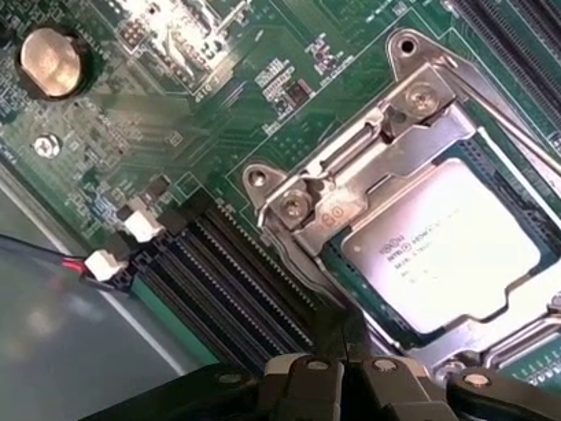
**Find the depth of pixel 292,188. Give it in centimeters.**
Approximately 15.6 cm.

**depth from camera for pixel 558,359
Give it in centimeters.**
Approximately 16.0 cm.

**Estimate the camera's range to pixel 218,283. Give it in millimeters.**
Approximately 176 mm.

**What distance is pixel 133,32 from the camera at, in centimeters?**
Approximately 15.6 cm.

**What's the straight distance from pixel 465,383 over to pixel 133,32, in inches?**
Approximately 5.0 in.

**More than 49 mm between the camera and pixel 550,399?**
Yes.

